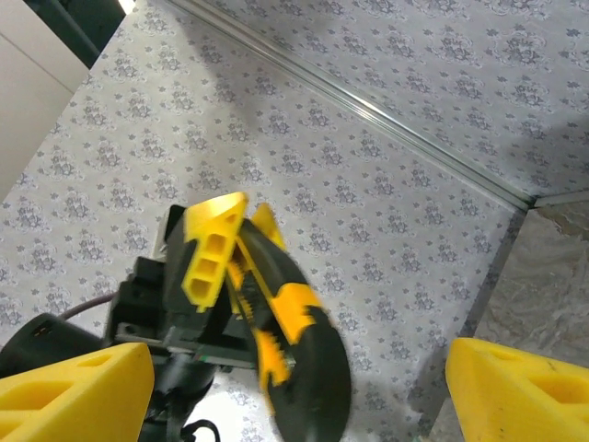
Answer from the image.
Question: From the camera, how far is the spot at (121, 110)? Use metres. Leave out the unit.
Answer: 0.715

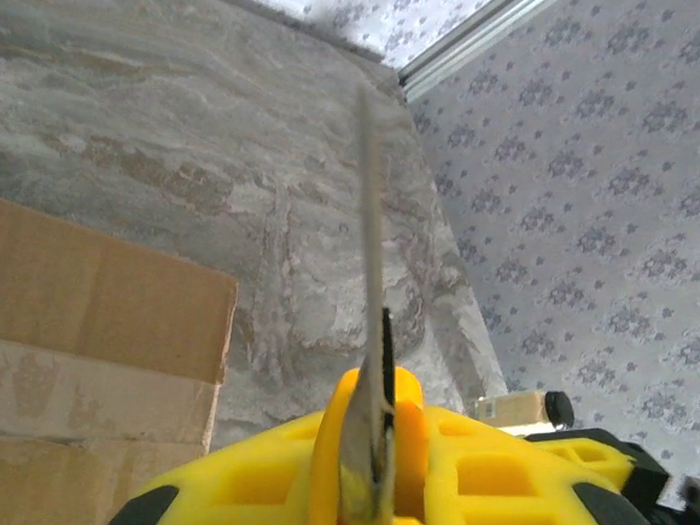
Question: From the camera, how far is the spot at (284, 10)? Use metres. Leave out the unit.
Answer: 0.580

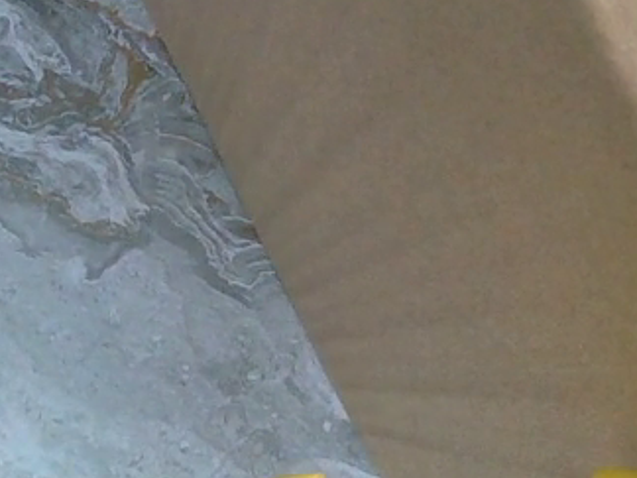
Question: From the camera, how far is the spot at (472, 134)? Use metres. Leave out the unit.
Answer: 0.094

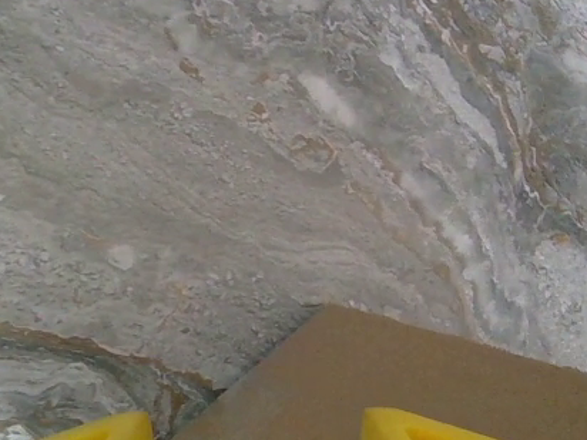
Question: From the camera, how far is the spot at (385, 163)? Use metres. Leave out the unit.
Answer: 0.266

